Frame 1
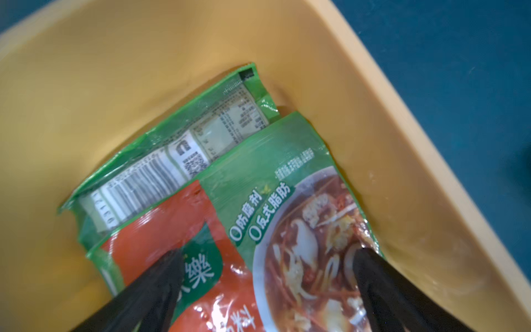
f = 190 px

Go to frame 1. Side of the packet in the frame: left.
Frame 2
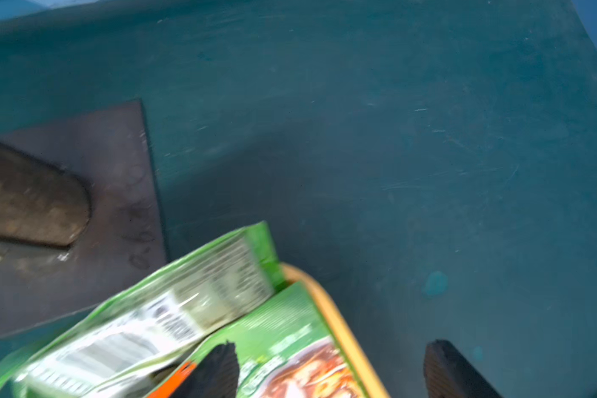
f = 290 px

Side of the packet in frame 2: left.
